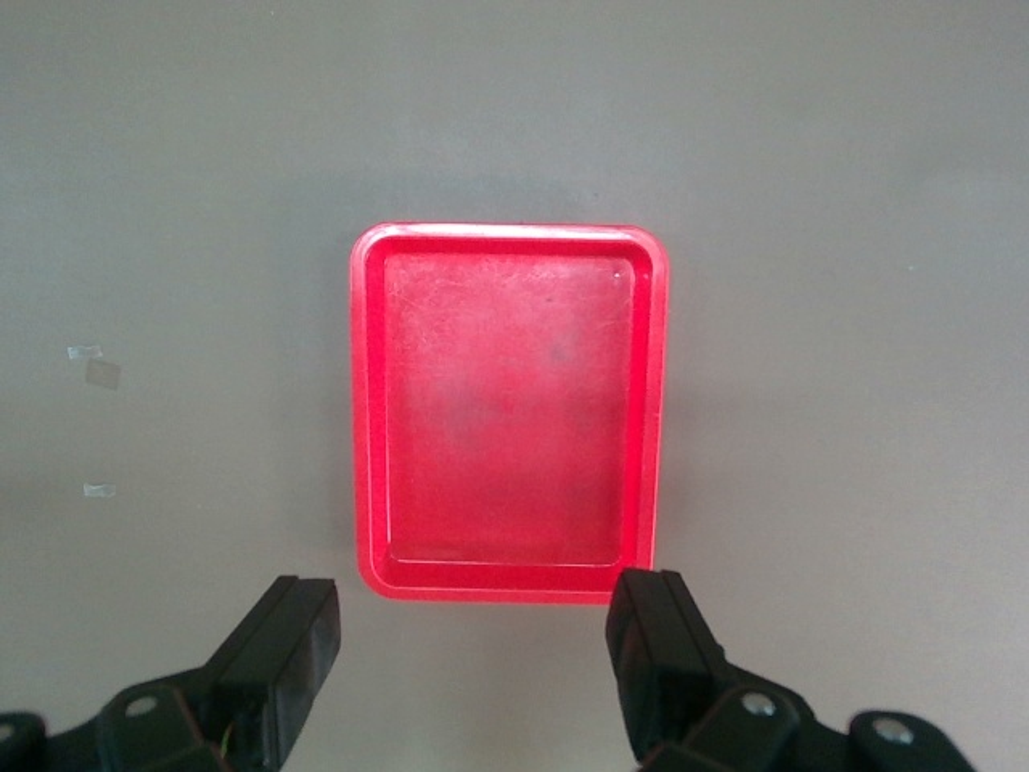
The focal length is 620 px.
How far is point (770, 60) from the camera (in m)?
0.511
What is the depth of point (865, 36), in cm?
50.7
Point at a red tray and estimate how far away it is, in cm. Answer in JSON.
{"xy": [508, 341], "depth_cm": 55.3}
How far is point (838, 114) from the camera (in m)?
0.517
